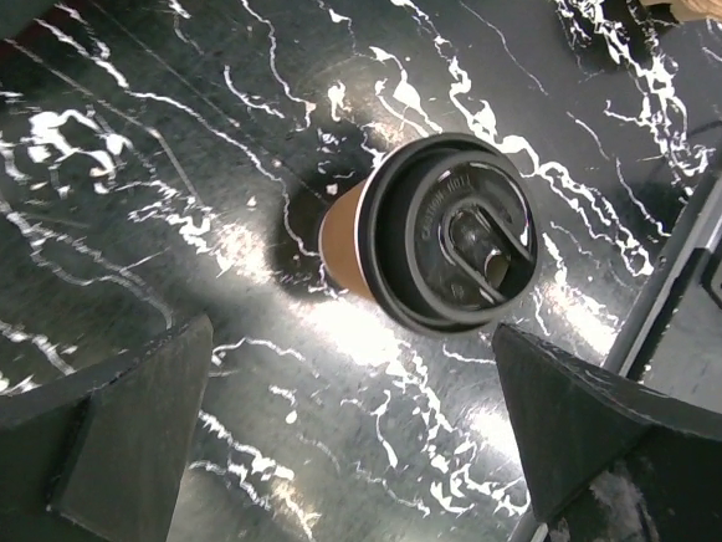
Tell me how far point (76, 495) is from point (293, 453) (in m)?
0.220

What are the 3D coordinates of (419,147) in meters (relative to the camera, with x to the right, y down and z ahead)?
(0.024, -0.051, 0.199)

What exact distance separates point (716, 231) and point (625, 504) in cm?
45.7

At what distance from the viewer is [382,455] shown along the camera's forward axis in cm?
30.8

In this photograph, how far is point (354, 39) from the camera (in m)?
0.293

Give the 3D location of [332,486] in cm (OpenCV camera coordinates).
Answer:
(-1.8, 13.2, 29.6)

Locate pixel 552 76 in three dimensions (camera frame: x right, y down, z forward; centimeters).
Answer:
(14.1, -14.3, 35.4)

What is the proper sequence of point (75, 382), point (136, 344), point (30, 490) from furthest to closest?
1. point (136, 344)
2. point (75, 382)
3. point (30, 490)

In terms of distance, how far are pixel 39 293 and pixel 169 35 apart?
0.148 metres

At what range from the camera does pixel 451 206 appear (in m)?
0.193

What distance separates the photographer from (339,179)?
0.958 ft

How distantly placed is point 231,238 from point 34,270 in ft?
0.313

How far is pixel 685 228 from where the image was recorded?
16.50 inches

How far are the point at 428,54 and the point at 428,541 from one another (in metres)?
0.323

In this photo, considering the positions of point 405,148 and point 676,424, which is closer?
point 676,424

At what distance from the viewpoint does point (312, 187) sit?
28.6 cm

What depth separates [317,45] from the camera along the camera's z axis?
0.284 m

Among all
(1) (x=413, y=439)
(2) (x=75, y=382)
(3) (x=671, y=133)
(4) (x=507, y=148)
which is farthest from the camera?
(3) (x=671, y=133)

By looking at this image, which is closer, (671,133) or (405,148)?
(405,148)

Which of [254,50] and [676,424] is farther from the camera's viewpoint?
[254,50]

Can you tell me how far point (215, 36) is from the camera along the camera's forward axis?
26.2cm

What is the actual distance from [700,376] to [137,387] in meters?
0.479

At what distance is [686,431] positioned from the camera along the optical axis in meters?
0.066
